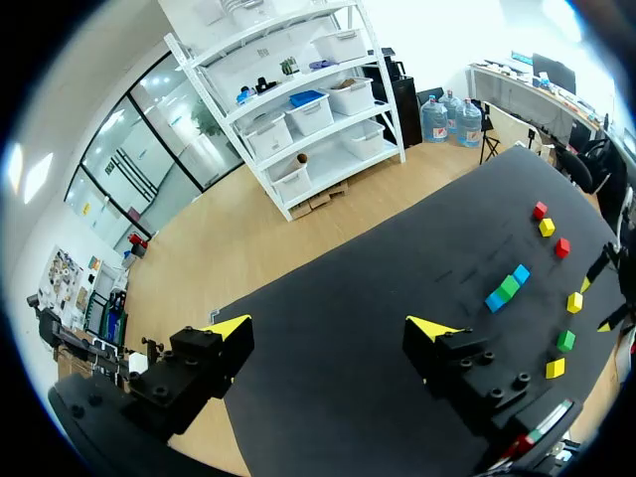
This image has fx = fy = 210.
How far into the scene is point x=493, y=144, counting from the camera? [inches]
About 55 in.

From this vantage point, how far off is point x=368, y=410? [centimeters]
About 26 cm.

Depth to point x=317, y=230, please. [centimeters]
About 153 cm.

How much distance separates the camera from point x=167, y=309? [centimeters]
About 157 cm.

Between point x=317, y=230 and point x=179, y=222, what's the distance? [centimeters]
About 233 cm.

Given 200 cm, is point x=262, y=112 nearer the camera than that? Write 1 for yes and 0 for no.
1

